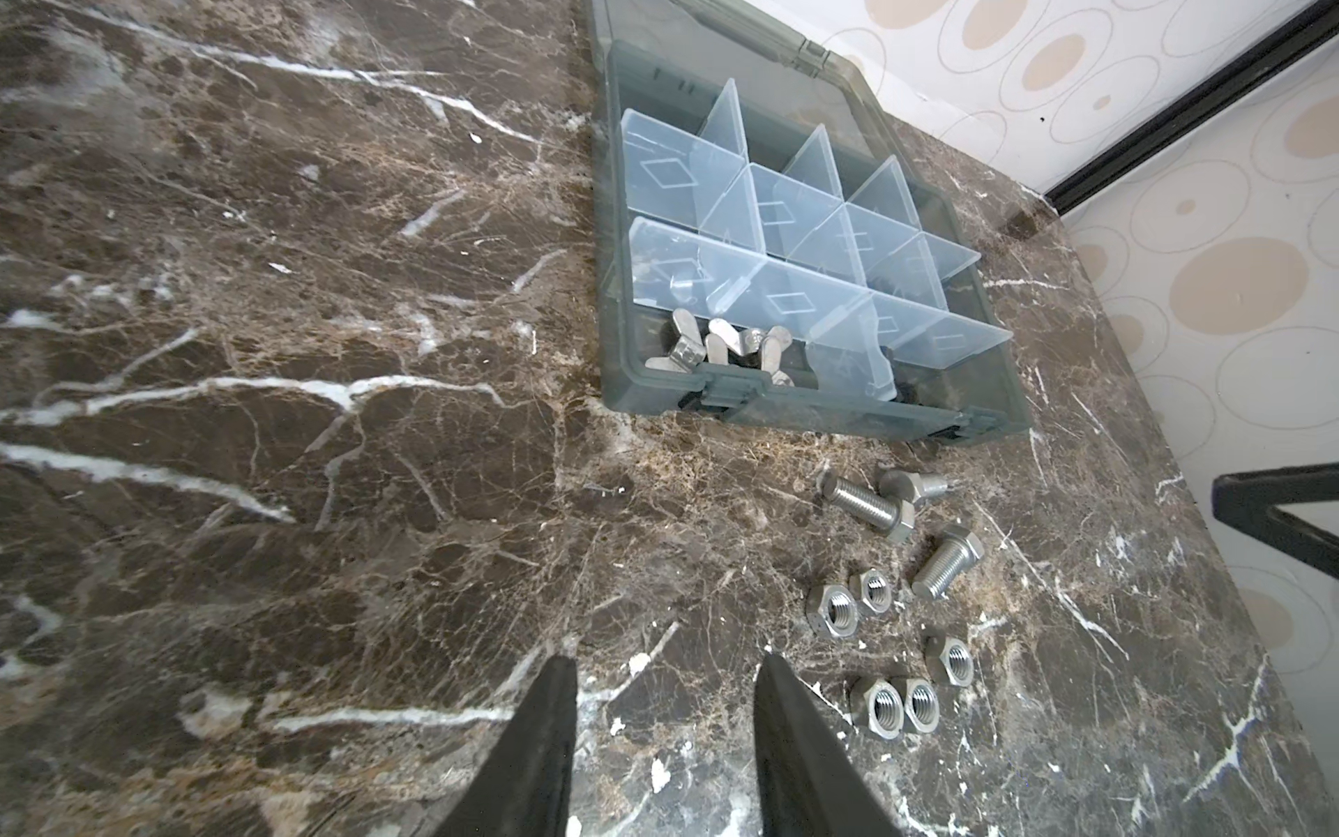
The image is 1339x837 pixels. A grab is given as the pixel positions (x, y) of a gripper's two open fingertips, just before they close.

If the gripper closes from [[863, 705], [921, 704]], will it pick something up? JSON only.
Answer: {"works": false, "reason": "finger_hits_object"}

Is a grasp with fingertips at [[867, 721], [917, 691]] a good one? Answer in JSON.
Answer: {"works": false, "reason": "too_narrow"}

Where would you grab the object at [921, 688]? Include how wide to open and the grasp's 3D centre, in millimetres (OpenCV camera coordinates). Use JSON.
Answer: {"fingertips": [[881, 654], [897, 758]], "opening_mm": 45, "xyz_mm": [117, 140, 244]}

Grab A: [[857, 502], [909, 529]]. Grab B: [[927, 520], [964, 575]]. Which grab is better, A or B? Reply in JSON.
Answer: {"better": "B", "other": "misses"}

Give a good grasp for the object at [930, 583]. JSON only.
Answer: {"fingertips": [[917, 540], [959, 595]]}

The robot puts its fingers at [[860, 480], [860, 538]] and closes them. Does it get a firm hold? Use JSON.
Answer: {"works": true}

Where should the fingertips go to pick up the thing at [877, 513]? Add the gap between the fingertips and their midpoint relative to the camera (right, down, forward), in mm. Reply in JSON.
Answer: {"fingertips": [[856, 474], [858, 543]], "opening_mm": 40, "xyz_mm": [115, 51, 279]}

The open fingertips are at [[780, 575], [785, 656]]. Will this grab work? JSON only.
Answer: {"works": false, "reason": "misses"}

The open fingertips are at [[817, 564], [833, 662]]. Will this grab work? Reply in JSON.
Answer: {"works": true}

